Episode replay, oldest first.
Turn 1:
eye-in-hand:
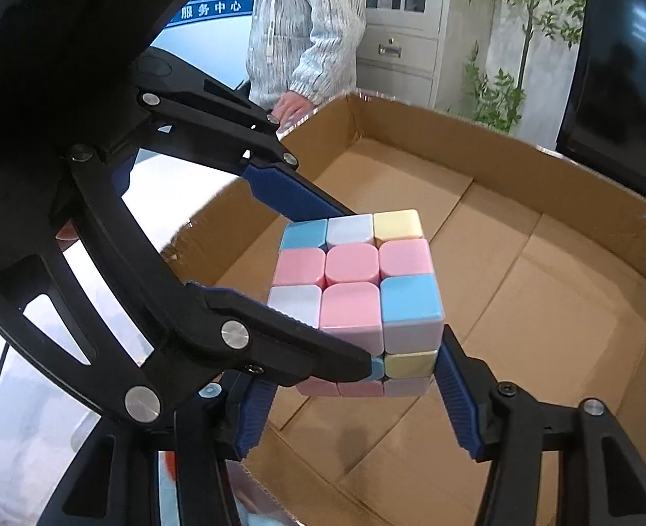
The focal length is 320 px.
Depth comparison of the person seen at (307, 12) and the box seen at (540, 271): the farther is the person.
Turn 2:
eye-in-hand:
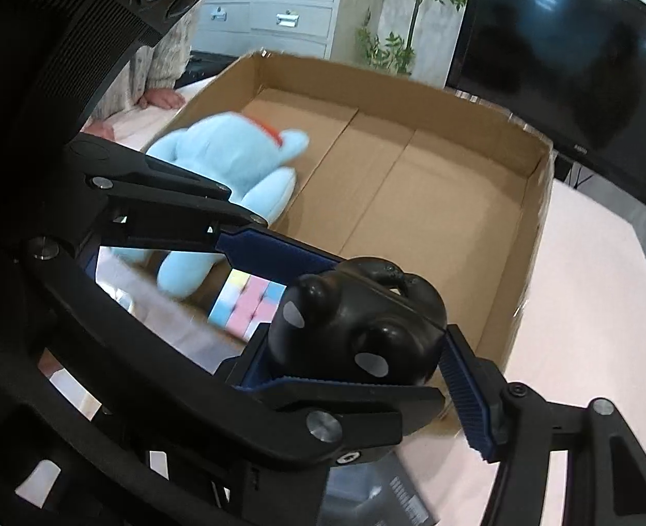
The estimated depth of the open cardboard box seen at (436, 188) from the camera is 35 cm.
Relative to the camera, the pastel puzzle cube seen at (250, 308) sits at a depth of 24 cm.
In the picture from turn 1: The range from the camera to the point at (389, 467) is 18 cm.
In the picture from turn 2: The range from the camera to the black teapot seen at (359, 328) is 10 cm.
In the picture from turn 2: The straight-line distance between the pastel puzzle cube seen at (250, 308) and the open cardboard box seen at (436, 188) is 25 cm.
